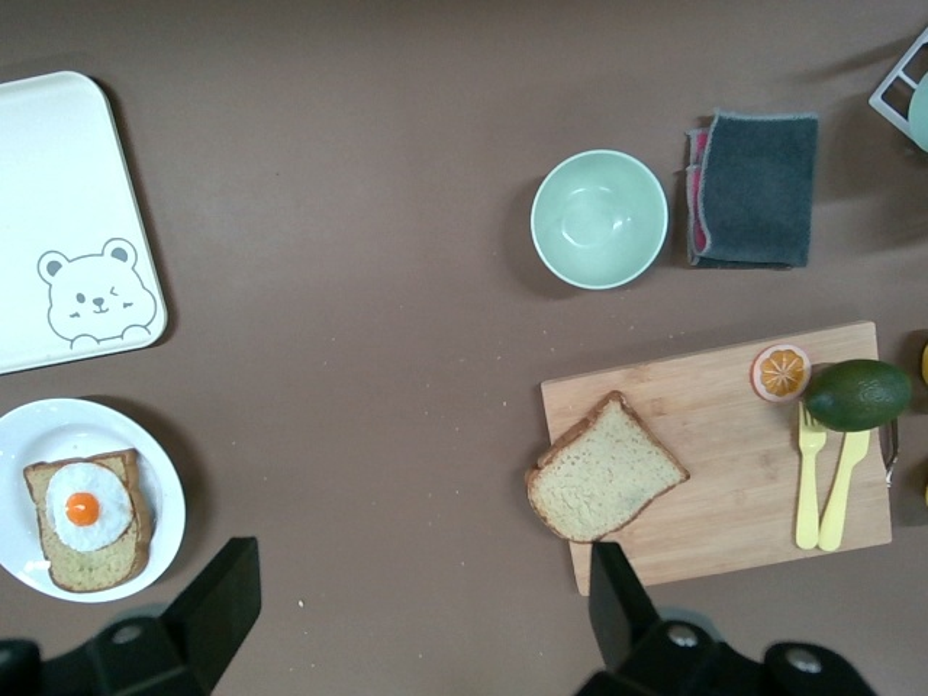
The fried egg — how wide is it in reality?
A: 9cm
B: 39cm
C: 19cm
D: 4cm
A
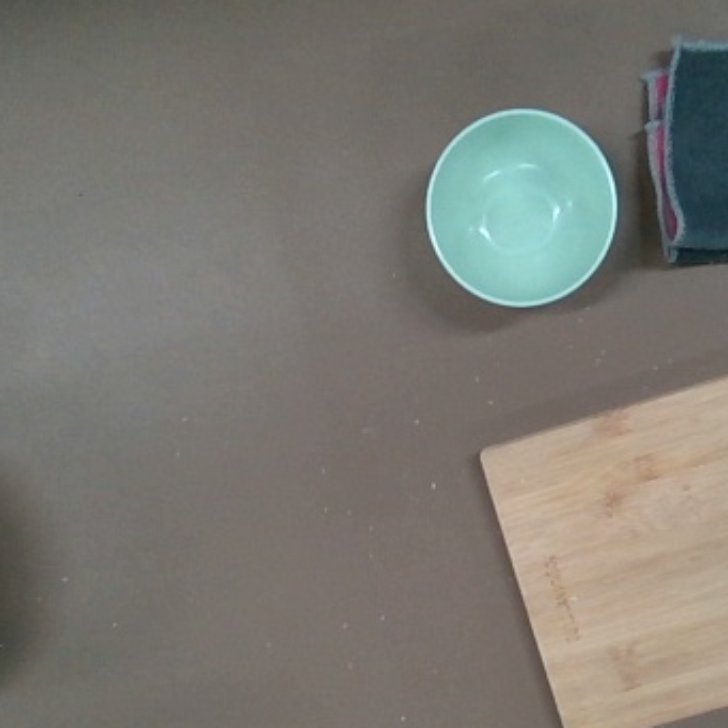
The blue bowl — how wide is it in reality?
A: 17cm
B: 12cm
B
